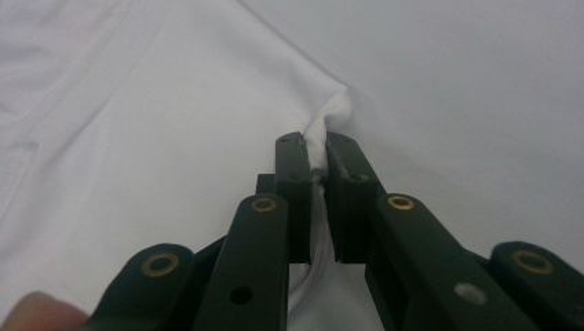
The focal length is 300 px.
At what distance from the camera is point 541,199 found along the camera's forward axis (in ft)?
0.324

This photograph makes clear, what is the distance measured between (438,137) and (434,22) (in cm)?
5.5

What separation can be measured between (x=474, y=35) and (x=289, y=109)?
0.084 metres

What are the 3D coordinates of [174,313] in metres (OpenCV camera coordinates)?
(-0.019, 0.024, 0.049)

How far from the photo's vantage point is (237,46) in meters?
0.143

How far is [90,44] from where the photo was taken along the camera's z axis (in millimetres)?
165

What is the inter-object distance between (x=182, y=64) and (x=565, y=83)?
0.529 ft

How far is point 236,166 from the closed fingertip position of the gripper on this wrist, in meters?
0.034

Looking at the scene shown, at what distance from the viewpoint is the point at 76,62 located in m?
0.162

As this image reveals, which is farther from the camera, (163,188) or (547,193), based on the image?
(163,188)

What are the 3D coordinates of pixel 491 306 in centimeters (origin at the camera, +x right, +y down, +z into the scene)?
(3.0, 2.1, 4.5)

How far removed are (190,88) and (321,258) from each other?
0.326 feet

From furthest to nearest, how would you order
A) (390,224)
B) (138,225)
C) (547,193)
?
(138,225) → (547,193) → (390,224)

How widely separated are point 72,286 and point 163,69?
0.336ft

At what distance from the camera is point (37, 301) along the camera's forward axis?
10.8cm

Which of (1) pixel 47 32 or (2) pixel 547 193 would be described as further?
(1) pixel 47 32

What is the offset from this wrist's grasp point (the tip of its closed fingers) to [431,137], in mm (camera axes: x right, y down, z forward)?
(44, -17, 0)

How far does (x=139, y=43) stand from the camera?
15.9 centimetres

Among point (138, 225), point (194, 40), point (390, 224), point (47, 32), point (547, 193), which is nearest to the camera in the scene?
point (390, 224)

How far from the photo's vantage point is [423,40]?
0.420ft

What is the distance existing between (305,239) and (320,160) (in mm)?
29

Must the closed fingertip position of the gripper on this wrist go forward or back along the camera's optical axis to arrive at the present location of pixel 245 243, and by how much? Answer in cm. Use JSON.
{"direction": "back", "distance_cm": 5.2}

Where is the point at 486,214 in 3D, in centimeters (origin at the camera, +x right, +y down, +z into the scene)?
(6.6, 1.7, 10.0)

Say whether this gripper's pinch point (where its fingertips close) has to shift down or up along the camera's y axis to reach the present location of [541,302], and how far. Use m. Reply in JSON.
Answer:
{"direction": "down", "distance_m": 0.016}

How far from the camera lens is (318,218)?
96 millimetres

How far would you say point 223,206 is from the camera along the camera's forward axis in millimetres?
118

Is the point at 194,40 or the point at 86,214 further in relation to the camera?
the point at 194,40
